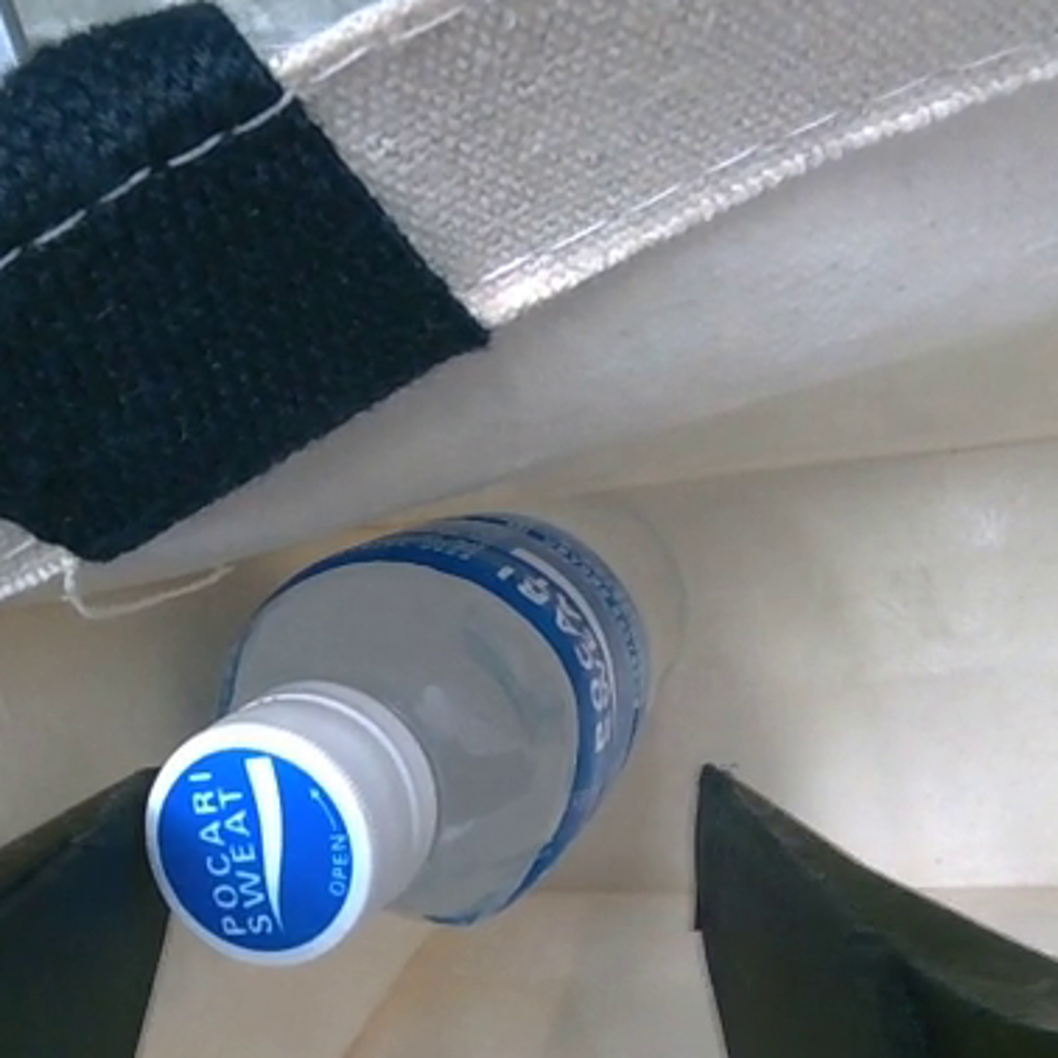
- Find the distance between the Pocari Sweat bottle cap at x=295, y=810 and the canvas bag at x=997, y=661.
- The vector from the Pocari Sweat bottle cap at x=295, y=810 to the canvas bag at x=997, y=661 has a length of 23.2 cm.
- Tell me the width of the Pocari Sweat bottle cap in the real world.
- The estimated width of the Pocari Sweat bottle cap is 3.5 cm.
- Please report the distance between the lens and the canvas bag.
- The canvas bag appears at a camera distance of 28.9 cm.
